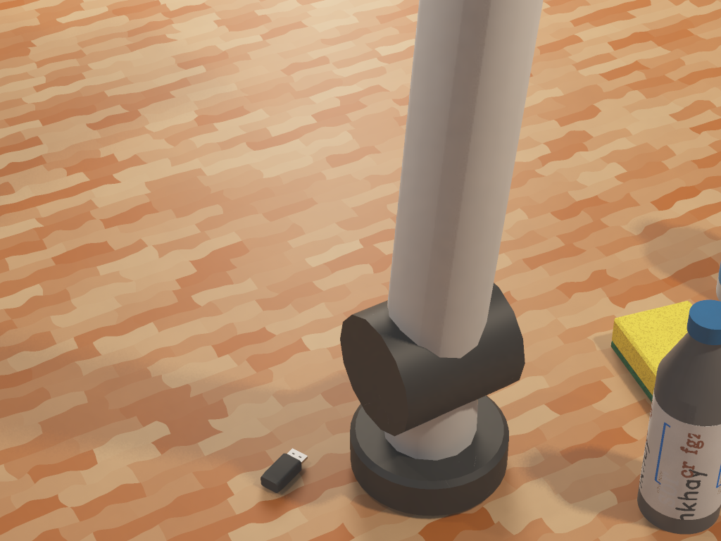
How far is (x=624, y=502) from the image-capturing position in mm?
1037

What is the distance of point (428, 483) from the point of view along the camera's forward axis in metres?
1.007

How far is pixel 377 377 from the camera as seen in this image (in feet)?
3.213

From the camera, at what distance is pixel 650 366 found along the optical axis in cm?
110.7

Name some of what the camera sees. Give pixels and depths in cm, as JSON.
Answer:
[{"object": "plug", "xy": [283, 470], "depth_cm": 105.0}]

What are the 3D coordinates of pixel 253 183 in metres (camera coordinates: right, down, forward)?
(-0.101, -0.082, 1.358)

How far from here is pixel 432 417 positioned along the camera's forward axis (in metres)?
0.978

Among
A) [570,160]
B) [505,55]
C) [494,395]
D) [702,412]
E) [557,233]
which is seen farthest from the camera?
[570,160]

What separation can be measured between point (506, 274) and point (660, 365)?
0.298m

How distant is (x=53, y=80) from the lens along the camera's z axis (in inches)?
59.43

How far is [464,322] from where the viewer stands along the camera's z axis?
37.02 inches

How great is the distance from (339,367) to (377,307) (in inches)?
7.10

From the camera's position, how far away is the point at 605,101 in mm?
1467

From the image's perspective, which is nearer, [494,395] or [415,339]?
[415,339]

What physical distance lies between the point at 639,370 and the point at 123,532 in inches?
16.25

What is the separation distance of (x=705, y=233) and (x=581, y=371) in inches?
8.86

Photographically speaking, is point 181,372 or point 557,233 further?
point 557,233

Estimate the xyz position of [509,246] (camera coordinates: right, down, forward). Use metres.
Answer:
(0.131, -0.021, 1.276)
